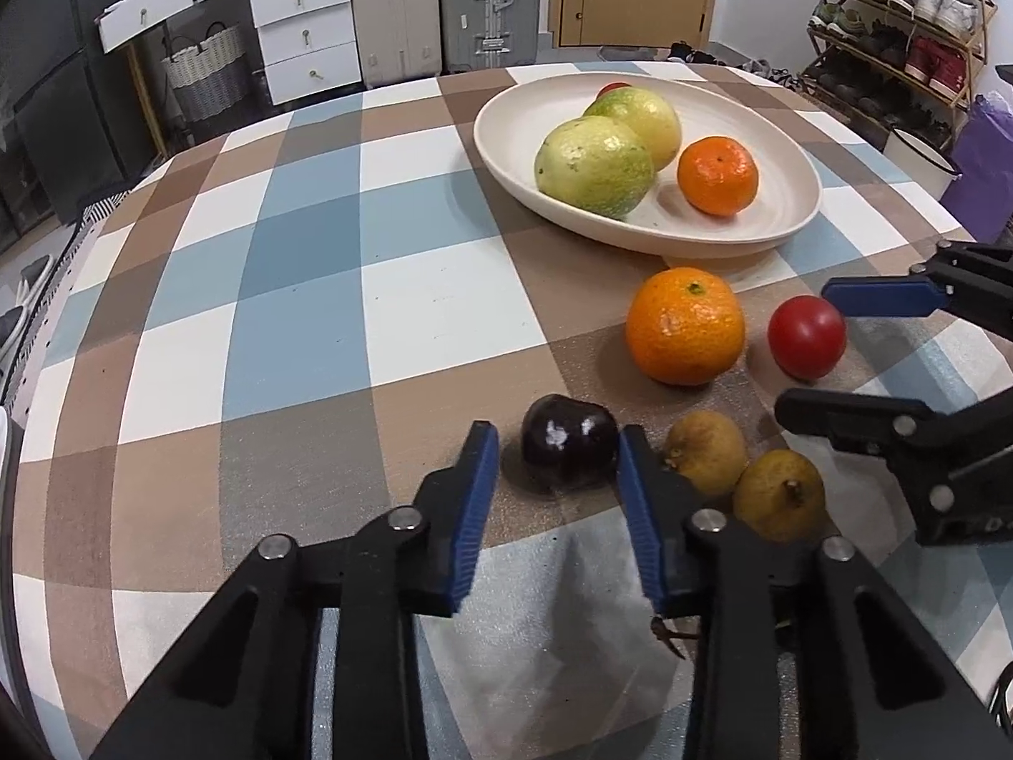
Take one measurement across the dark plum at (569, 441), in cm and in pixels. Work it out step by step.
Real size: about 2.5 cm
Opposite edges: (569, 396), (569, 488)
Apparent size = 488 - 396 = 92 px
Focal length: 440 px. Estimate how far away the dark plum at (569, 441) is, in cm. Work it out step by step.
Depth = focal length * real size / apparent size = 440 * 2.5 / 92 = 12.0 cm
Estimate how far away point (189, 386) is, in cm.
13.4
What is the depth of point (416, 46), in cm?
126.1
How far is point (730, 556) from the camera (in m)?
0.06
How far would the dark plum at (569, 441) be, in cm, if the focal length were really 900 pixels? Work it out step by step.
Depth = focal length * real size / apparent size = 900 * 2.5 / 92 = 24.5 cm
